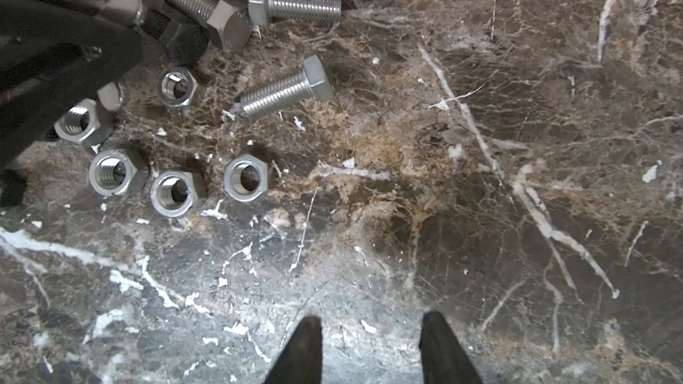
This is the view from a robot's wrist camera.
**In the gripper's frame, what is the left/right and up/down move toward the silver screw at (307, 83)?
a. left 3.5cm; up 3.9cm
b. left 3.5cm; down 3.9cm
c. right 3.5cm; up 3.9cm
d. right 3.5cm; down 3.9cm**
a

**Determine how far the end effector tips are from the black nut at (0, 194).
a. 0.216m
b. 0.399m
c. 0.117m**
a

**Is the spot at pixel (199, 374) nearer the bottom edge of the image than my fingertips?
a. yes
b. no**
a

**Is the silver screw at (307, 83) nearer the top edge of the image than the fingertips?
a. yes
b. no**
a

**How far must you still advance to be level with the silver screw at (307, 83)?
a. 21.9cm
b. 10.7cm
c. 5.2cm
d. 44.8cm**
b

